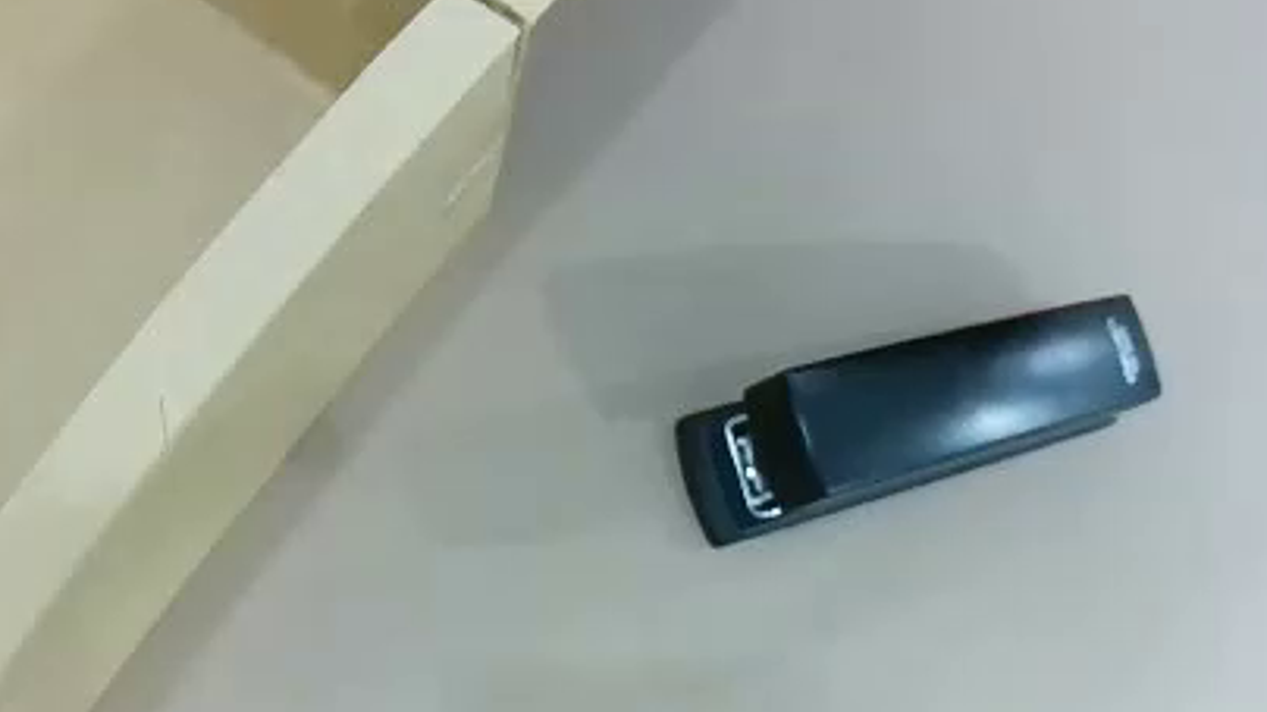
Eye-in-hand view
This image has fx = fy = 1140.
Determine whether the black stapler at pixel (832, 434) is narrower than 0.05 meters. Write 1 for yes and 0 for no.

1

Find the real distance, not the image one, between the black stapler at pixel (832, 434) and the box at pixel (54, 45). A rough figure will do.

~0.22 meters

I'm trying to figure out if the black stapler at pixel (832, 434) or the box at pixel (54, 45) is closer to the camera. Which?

the black stapler

